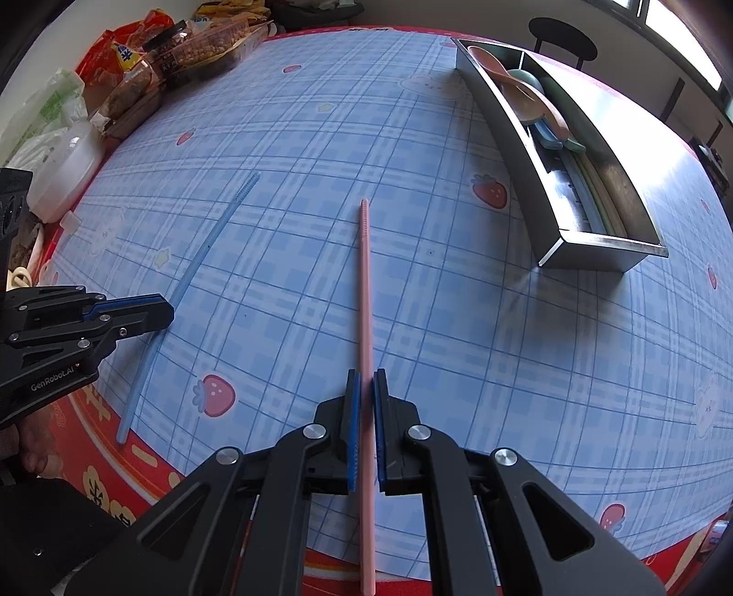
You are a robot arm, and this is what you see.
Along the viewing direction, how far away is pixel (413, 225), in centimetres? Close to 15.9 cm.
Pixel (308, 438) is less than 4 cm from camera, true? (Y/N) N
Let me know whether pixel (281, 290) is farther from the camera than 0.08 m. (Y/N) Y
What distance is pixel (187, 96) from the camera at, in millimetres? 296 mm, roughly.
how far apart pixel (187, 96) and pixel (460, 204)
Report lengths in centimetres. ~47.0 cm
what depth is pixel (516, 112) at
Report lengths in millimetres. Somewhere near 174 mm.
